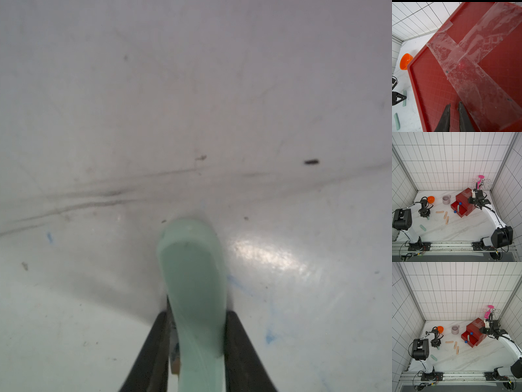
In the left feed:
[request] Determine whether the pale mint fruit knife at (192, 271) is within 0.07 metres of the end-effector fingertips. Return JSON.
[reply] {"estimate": true}
